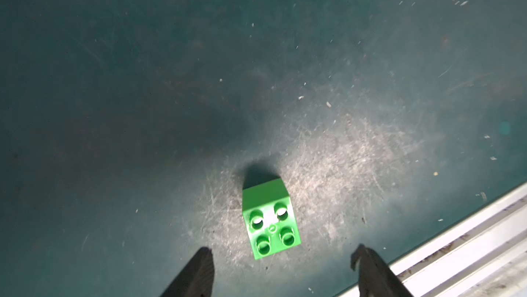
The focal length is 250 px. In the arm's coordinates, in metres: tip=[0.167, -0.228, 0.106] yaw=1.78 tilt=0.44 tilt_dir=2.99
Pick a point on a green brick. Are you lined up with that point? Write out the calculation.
Green brick: pixel (270, 223)
Going straight down, the gripper lands at: (269, 207)
Error right in the picture ≈ 0.000 m
Error up in the picture ≈ -0.009 m
Picture right, in the arm's axes = (cos(yaw), sin(yaw)) = (cos(1.78), sin(1.78)) = (-0.208, 0.978)
Picture up, in the arm's axes = (-sin(yaw), cos(yaw)) = (-0.978, -0.208)
Move = error right × picture right + error up × picture up = 0.000 × (-0.208, 0.978) + (-0.009) × (-0.978, -0.208) = (0.009, 0.002) m
Target = tip + move = (0.167, -0.228) + (0.009, 0.002) = (0.176, -0.226) m
Distance to move = √(0.009² + 0.002²) = 0.009 m
Lined up (within 0.02 m)? 0.009 < 0.02, so yes
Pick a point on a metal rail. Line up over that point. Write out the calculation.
Metal rail: pixel (506, 254)
Going straight down, the gripper lands at: (269, 207)
Error right in the picture ≈ 0.224 m
Error up in the picture ≈ -0.069 m
Picture right, in the arm's axes = (cos(yaw), sin(yaw)) = (cos(1.78), sin(1.78)) = (-0.208, 0.978)
Picture up, in the arm's axes = (-sin(yaw), cos(yaw)) = (-0.978, -0.208)
Move = error right × picture right + error up × picture up = 0.224 × (-0.208, 0.978) + (-0.069) × (-0.978, -0.208) = (0.021, 0.233) m
Target = tip + move = (0.167, -0.228) + (0.021, 0.233) = (0.188, 0.005) m
Distance to move = √(0.021² + 0.233²) = 0.234 m
Lined up already (within 0.02 m)? 0.234 ≥ 0.02, so no
